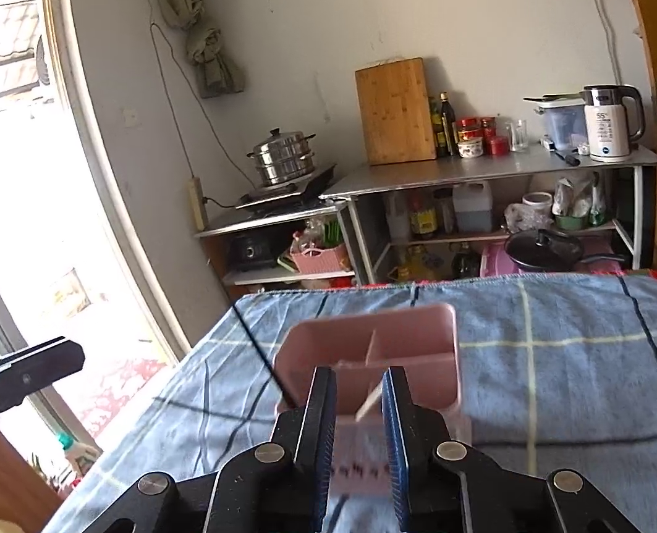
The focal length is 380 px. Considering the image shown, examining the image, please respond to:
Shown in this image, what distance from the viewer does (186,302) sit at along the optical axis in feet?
5.231

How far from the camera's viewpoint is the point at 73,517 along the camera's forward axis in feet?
1.074

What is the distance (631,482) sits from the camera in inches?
7.91

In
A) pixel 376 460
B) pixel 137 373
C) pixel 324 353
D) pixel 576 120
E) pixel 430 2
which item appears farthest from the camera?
pixel 137 373

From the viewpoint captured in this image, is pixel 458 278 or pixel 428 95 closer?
pixel 428 95

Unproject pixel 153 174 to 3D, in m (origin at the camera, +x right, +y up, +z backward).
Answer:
(-0.735, 0.388, -1.445)

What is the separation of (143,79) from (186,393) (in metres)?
1.423

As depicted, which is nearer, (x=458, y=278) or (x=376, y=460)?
(x=376, y=460)

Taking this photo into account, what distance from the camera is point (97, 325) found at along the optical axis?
295.8 centimetres

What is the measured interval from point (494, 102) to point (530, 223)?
0.521 m

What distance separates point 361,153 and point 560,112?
2.938ft

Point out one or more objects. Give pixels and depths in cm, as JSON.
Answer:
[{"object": "black chopstick", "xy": [259, 350], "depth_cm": 58.1}, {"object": "pale wooden chopstick", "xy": [366, 406], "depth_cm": 26.9}, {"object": "pink two-compartment utensil holder", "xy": [376, 338], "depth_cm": 32.7}]

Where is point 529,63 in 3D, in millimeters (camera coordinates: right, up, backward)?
(781, 825, -1209)

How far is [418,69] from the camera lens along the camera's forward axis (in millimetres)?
1372

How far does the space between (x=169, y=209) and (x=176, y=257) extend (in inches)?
8.19

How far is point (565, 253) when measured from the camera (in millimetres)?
1113

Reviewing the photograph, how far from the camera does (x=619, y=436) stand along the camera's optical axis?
24.7cm

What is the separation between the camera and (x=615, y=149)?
0.864 metres
